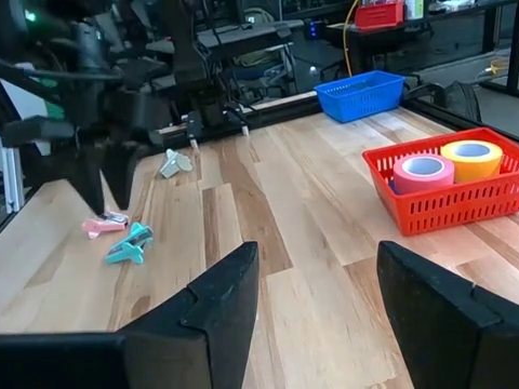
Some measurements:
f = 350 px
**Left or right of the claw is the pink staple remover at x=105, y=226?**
Left

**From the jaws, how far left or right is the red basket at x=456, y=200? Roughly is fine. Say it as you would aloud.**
Fifteen centimetres to the right

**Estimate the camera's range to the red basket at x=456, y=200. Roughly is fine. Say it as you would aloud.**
Thirty-four centimetres

